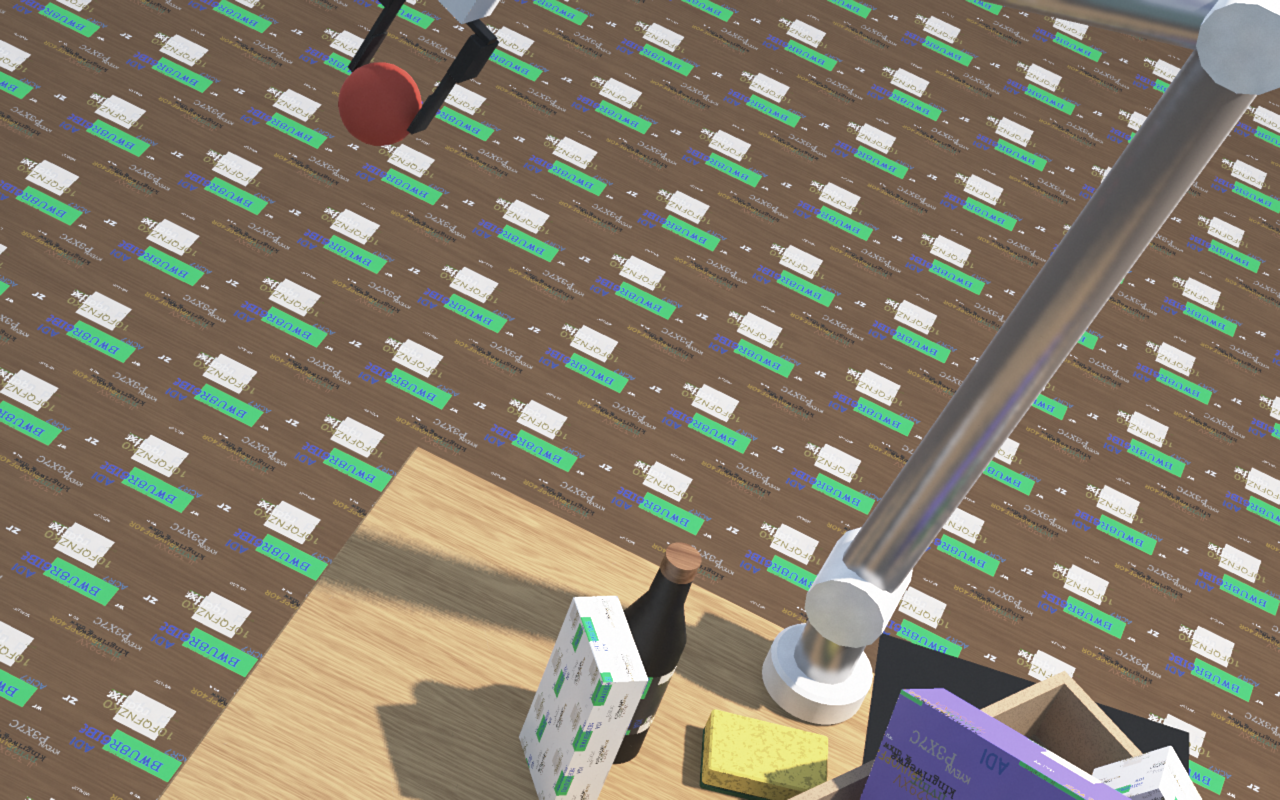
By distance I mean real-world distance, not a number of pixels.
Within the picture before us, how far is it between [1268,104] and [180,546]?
2.44 meters

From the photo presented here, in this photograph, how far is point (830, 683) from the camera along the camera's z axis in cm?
250.2

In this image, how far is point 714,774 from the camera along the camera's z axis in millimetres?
2407

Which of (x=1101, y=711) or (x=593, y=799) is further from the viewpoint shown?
(x=1101, y=711)

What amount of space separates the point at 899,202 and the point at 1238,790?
1221 mm

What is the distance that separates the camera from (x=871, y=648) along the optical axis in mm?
3902

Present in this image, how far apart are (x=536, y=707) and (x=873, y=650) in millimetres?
1591

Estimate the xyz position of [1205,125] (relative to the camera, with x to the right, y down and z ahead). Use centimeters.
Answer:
(40.9, -19.8, 204.8)

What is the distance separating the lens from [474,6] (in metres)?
2.27

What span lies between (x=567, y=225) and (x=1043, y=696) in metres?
2.00

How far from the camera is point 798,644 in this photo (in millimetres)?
2509

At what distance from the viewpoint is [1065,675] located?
2.54m

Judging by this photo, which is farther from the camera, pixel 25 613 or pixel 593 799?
pixel 25 613

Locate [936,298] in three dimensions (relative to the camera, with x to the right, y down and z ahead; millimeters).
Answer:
(472, -162, 4512)

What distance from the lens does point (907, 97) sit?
489.9 centimetres

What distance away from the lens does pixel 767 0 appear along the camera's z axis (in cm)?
499.5

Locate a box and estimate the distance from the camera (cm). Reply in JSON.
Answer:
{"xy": [583, 701], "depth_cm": 226.9}

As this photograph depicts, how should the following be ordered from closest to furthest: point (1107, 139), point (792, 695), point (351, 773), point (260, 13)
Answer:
point (351, 773) < point (792, 695) < point (260, 13) < point (1107, 139)
